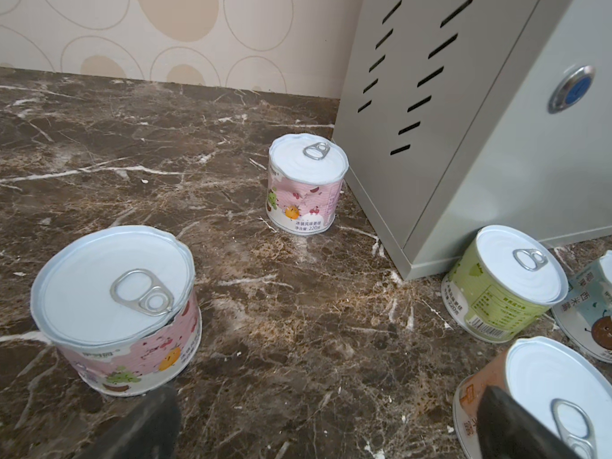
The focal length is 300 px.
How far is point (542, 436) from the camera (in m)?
0.071
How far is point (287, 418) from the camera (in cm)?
19.1
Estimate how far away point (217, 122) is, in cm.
40.1
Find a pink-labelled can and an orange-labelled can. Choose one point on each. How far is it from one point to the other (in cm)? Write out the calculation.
Pink-labelled can: pixel (118, 309), depth ~ 15.3 cm
Orange-labelled can: pixel (552, 412), depth ~ 16.6 cm
Offset in the image plane ~ 23.8 cm
Depth offset = 16.6 - 15.3 = 1.3 cm
Distance = sqrt(offset in the image plane**2 + depth offset**2) = sqrt(23.8**2 + 1.3**2) = 23.8 cm
